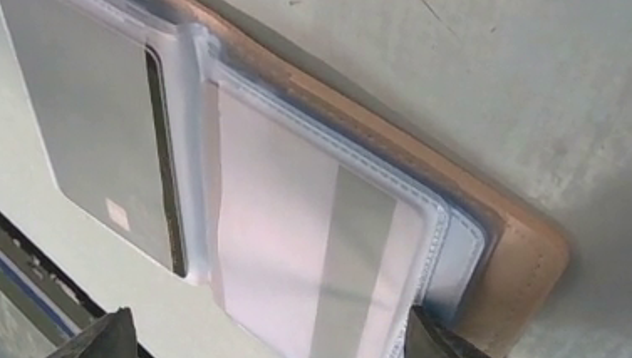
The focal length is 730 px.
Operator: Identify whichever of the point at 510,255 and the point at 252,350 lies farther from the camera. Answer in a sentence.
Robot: It's the point at 252,350.
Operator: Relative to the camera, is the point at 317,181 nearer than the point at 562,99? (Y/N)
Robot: N
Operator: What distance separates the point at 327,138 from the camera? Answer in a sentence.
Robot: It's 13.1 cm away.
